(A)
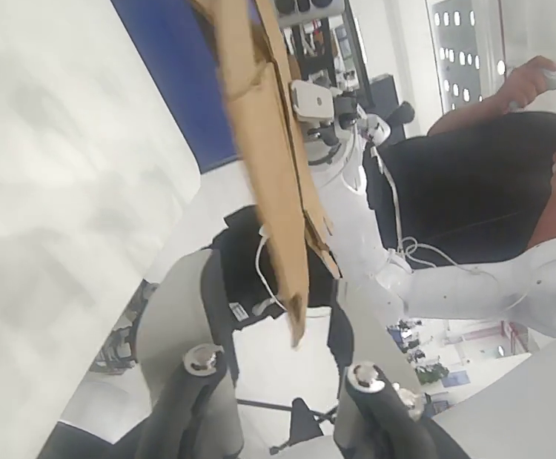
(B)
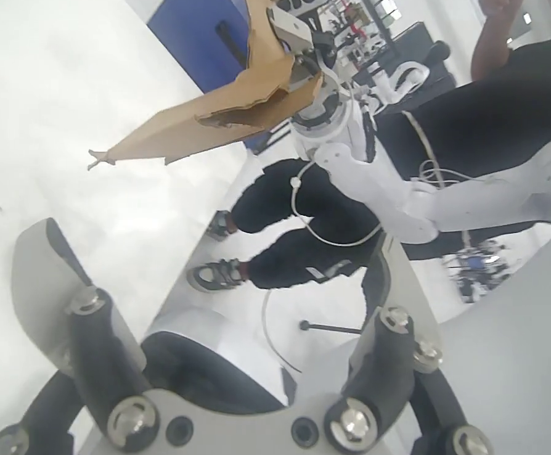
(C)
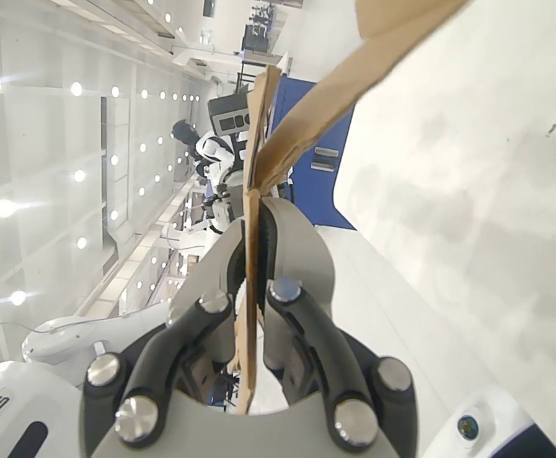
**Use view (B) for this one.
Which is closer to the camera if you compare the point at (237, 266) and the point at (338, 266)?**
the point at (338, 266)

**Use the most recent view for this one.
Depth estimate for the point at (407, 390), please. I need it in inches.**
2.8 in

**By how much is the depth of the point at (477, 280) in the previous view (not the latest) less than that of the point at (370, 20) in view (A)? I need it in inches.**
38.8 in

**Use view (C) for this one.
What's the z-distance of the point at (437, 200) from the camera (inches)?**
15.3 in

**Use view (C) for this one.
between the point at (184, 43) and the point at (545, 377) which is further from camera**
the point at (184, 43)

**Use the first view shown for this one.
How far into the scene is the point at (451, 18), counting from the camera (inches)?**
244.6 in

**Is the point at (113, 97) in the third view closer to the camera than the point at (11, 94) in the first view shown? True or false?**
false

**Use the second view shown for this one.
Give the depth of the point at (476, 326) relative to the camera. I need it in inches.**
14.6 in

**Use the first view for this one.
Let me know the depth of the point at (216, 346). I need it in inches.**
3.7 in

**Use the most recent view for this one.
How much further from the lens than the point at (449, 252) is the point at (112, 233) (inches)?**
222.5 in

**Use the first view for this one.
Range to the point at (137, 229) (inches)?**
17.4 in

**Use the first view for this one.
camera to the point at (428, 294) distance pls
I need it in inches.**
22.1 in

